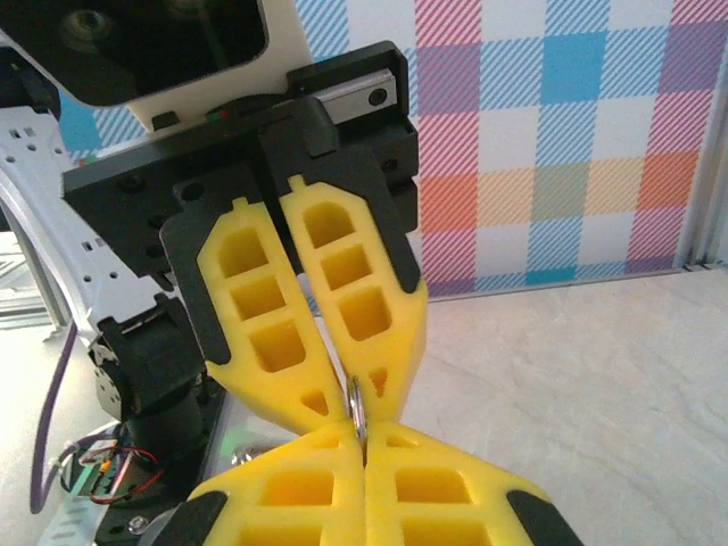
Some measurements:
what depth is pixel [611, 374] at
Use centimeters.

Maybe 47.4 centimeters.

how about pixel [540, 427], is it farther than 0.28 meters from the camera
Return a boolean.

True

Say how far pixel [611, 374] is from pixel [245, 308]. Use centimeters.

Roughly 48.2 centimeters.

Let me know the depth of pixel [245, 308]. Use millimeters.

Pixel [245, 308] sits about 108 millimeters away.

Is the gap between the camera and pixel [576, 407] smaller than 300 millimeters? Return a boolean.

False

